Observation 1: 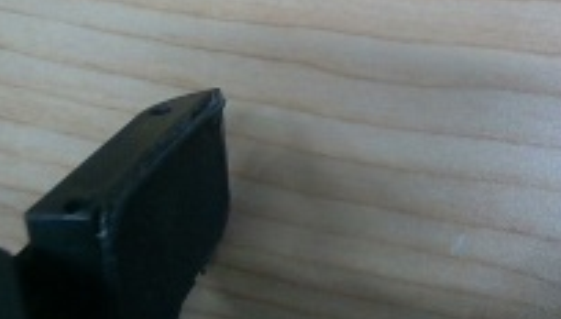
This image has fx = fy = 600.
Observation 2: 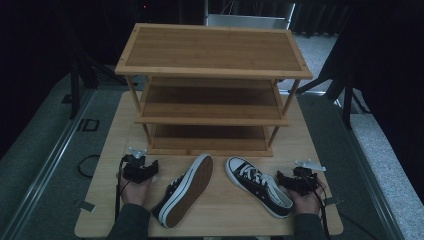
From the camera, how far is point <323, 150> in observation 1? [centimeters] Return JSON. {"estimate_cm": 11.5}
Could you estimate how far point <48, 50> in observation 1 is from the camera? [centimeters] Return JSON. {"estimate_cm": 13.3}
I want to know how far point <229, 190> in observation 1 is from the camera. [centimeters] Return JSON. {"estimate_cm": 11.3}
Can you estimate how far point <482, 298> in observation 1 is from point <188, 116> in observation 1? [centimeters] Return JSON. {"estimate_cm": 5.7}
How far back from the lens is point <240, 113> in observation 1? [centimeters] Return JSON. {"estimate_cm": 12.0}
